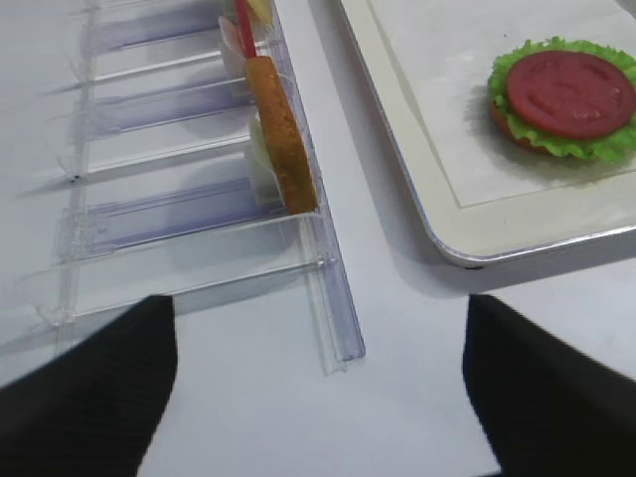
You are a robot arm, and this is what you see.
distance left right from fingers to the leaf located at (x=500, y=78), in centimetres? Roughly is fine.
Right by 13 centimetres
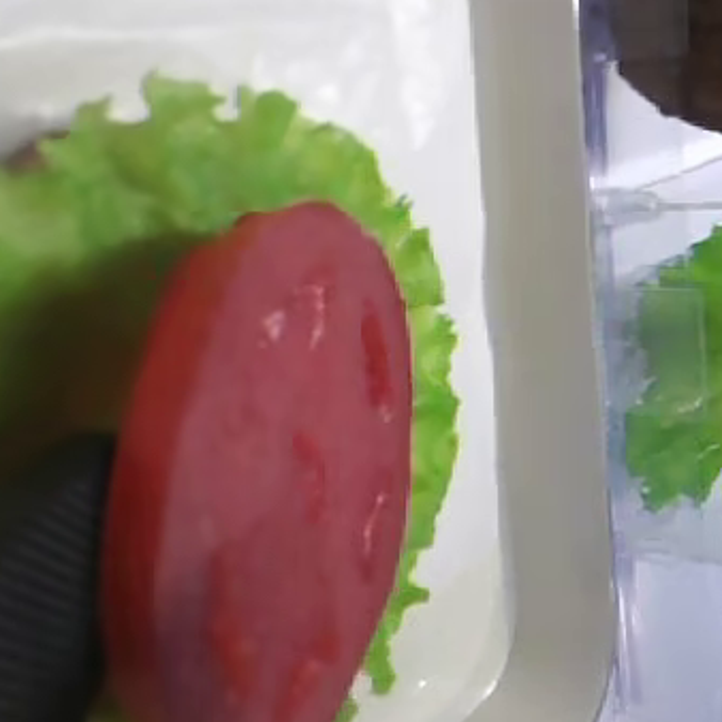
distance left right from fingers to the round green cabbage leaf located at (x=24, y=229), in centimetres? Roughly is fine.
Left by 5 centimetres
